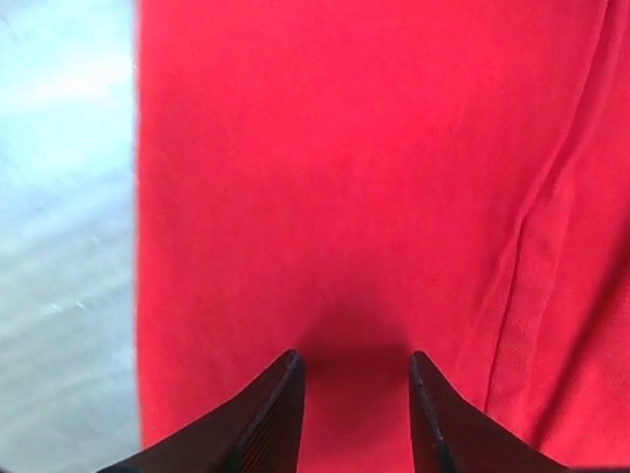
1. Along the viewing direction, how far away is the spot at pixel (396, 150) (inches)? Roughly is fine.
Roughly 6 in.
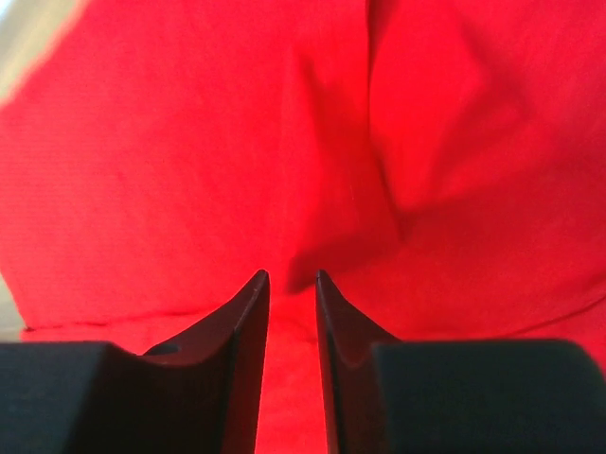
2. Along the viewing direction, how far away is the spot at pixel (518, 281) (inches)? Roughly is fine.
Roughly 6 in.
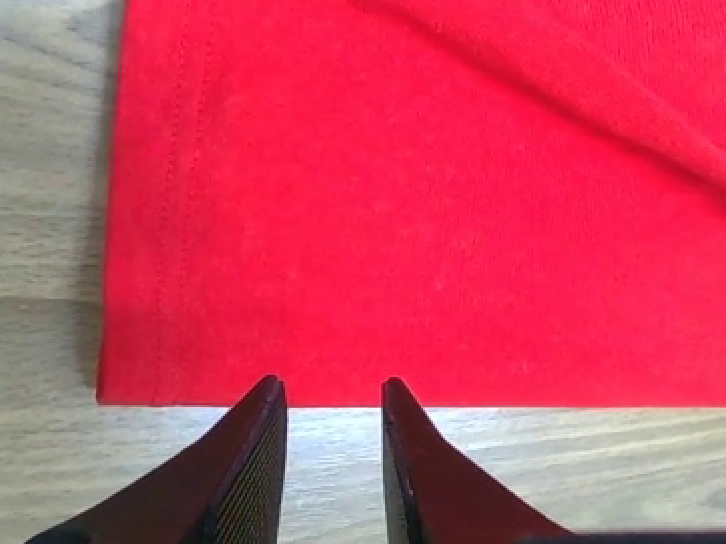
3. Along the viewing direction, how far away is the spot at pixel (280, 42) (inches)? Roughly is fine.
Roughly 8 in.
